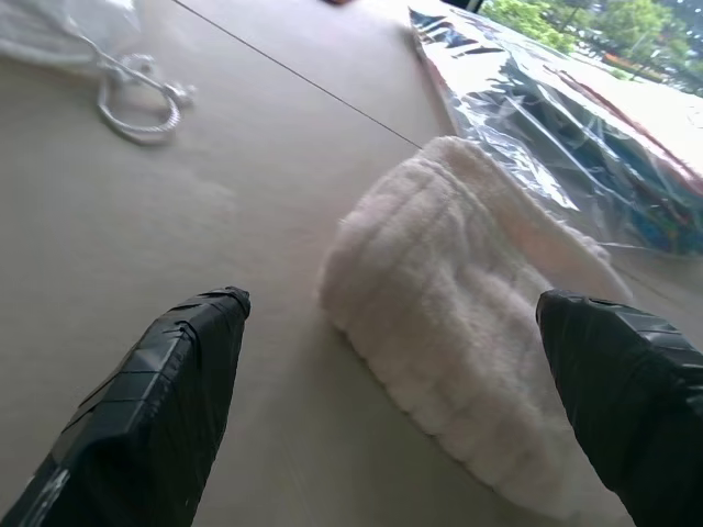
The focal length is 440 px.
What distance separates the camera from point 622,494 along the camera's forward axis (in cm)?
7.0

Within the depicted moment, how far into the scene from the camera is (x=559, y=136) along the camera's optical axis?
312 mm

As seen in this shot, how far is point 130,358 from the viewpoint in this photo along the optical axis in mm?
65

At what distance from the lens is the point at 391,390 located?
140mm

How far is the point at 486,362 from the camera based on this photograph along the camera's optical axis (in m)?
0.135

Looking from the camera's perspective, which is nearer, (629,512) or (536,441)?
(629,512)

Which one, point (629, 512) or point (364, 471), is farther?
point (364, 471)

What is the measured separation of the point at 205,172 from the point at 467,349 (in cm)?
12.4

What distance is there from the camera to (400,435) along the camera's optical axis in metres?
0.138

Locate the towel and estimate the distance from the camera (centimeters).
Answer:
[462, 318], 13.9 centimeters

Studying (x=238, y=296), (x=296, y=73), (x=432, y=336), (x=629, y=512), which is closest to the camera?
(x=629, y=512)

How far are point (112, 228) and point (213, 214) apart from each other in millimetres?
36

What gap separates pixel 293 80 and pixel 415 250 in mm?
184

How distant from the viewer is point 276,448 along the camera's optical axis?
0.118 metres

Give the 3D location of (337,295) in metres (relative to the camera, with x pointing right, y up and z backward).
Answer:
(-0.003, -0.011, -0.143)

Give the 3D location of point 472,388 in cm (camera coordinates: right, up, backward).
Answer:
(3.8, -3.8, -13.2)

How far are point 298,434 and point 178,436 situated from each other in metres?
0.066

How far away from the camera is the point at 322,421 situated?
0.426 ft
